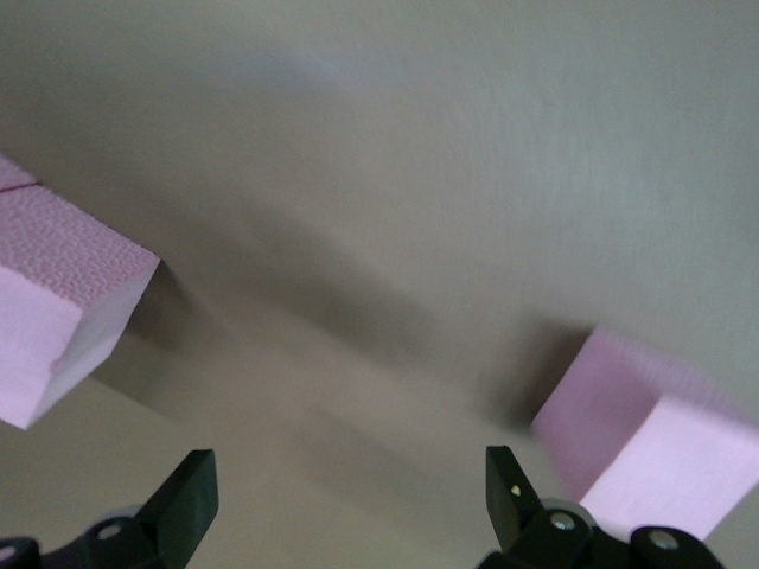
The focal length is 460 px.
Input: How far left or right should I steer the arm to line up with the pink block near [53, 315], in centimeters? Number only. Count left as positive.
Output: 10.2
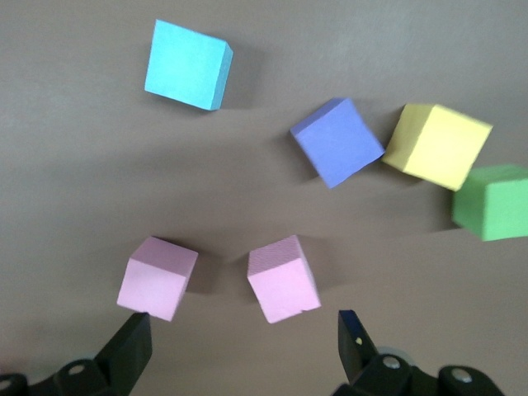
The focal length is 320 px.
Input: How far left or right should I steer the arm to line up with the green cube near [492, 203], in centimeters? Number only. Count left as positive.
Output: -23.1
